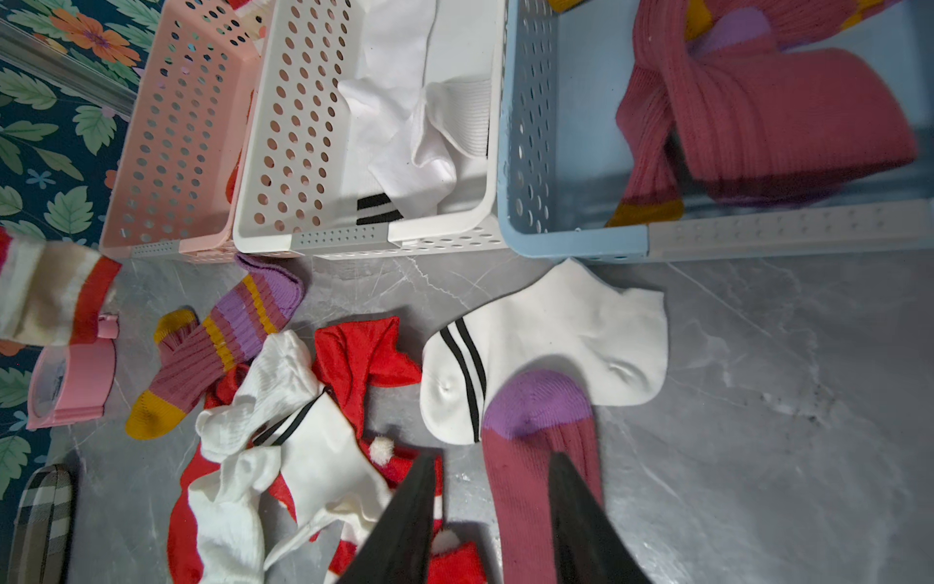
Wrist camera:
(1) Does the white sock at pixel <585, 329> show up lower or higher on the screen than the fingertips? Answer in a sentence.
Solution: In the 2D image, the white sock at pixel <585, 329> appears higher than the fingertips.
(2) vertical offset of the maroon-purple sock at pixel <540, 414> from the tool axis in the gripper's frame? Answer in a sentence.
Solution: The gripper's vertical error to the maroon-purple sock at pixel <540, 414>, expressed in its own frame, is 7.2 cm down.
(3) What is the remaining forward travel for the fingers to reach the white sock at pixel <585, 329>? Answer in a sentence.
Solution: Moving straight along its axis, the tool tip reaches the level of the white sock at pixel <585, 329> after 11.5 cm.
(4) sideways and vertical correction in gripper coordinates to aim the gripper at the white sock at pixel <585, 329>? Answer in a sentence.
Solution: In the gripper's frame, pointing the fingers straight at the white sock at pixel <585, 329> calls for a shift of 6.5 cm right and 3.1 cm down.
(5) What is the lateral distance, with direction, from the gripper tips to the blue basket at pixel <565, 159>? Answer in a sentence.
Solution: Lining my fingers up with the blue basket takes a sideways move of 5.9 cm right.
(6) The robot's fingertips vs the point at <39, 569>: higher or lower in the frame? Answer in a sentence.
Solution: The robot's fingertips are higher in the frame.
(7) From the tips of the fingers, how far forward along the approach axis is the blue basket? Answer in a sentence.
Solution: In the gripper's forward direction, the gap from the tips to the blue basket measures 18.9 cm.
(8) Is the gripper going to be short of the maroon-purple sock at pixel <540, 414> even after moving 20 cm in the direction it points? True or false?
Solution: False
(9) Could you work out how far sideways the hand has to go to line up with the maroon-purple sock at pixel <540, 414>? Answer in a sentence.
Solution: The lateral shift required before the jaws line up with the maroon-purple sock at pixel <540, 414> is 3.5 cm right.
